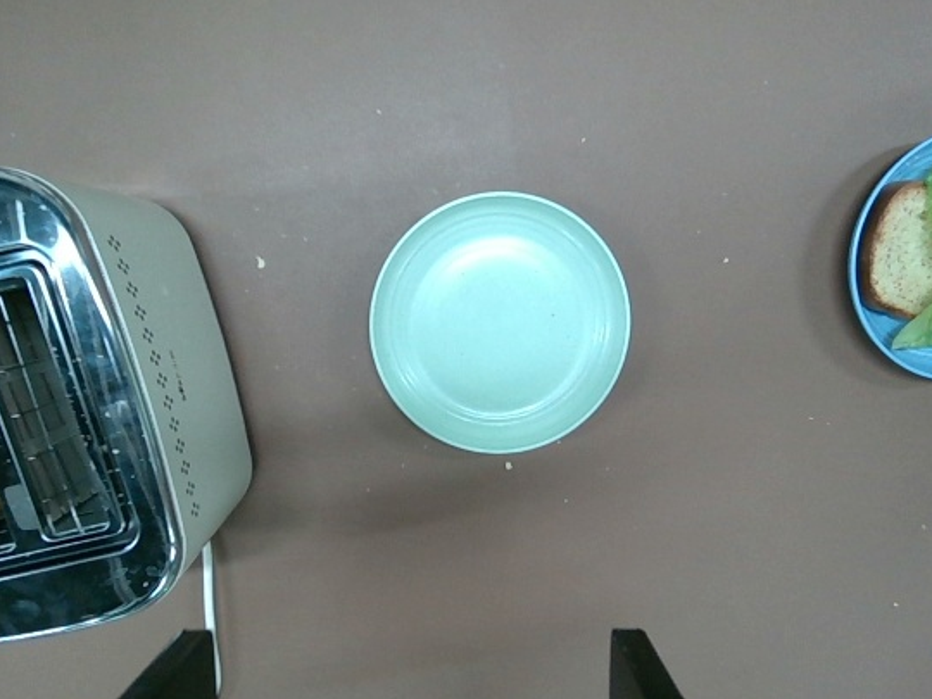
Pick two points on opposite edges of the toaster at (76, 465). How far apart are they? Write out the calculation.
Physical span ≈ 24.1 cm
Edges: (76, 187), (76, 629)
Apparent span = 629 − 187 = 442 px
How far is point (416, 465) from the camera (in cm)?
55.0
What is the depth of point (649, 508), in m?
0.566
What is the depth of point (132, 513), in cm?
36.1
